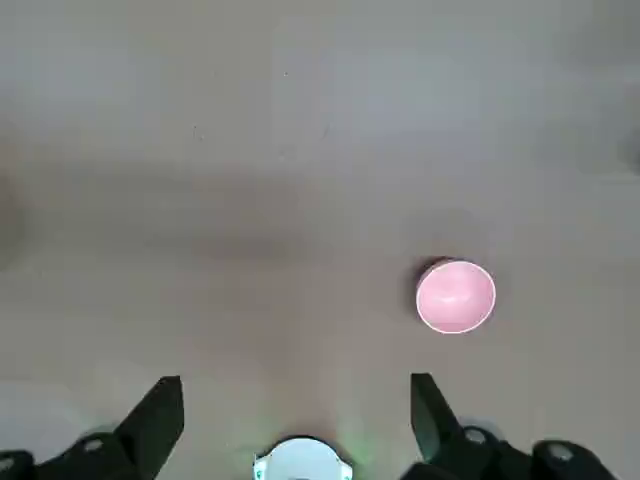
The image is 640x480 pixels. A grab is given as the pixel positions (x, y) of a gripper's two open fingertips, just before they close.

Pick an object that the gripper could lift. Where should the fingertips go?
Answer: [[440, 253], [451, 292]]

